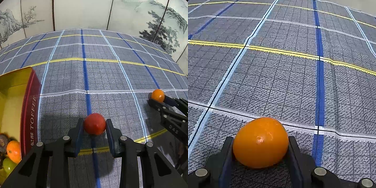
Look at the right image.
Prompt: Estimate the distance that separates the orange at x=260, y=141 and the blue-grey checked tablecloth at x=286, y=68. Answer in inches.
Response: 4 in

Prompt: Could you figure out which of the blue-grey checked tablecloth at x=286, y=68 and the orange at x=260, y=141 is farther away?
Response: The blue-grey checked tablecloth

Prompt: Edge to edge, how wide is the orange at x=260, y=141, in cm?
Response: 4 cm

